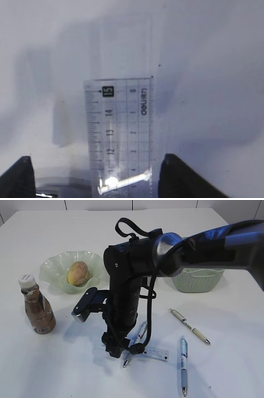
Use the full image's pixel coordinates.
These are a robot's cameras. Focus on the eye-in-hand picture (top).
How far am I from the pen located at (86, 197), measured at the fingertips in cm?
3.7
